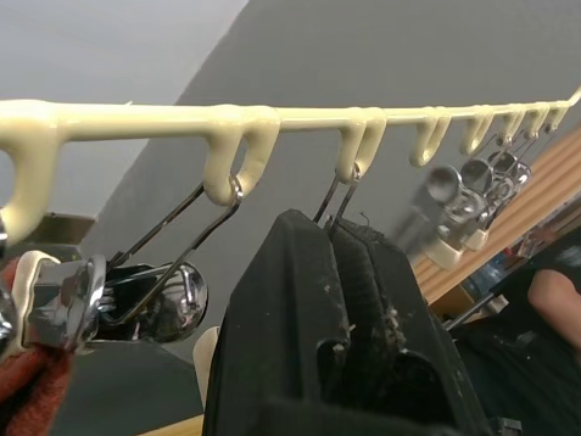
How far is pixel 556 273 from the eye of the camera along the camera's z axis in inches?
40.64

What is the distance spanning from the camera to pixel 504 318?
42.37 inches

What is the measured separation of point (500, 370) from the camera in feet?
3.327

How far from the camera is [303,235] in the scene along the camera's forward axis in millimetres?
82

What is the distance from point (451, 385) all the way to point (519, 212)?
46.5 cm

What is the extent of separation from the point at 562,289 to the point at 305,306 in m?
1.115

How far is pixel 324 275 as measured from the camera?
73 mm

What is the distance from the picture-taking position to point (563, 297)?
1.011m

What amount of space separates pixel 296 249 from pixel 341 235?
0.013m

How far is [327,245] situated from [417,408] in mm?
28

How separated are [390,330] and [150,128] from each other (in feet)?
0.161

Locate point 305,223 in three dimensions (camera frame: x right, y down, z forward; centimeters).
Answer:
(0.3, 0.1, 8.6)

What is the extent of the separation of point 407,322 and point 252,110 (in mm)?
47

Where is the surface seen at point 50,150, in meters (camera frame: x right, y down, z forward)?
(-0.035, -0.010, 0.069)

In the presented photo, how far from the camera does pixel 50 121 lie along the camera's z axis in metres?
0.067

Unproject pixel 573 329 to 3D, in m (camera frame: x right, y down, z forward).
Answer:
(0.583, 0.230, 0.997)

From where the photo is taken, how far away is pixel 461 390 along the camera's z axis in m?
0.064

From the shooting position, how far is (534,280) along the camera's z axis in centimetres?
104.9
